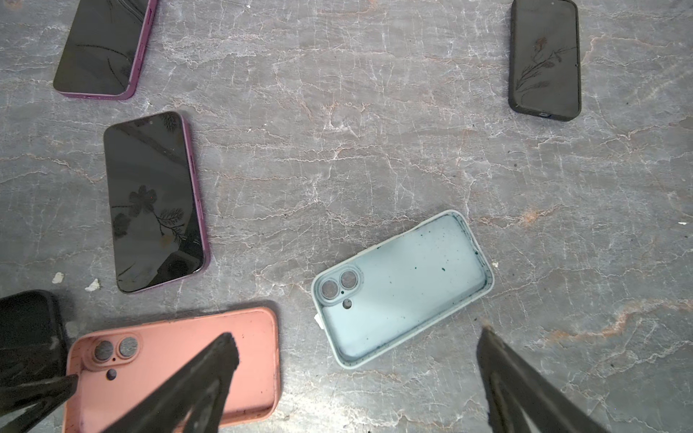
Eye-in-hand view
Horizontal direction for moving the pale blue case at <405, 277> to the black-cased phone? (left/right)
Right
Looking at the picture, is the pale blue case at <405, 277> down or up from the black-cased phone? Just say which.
Down
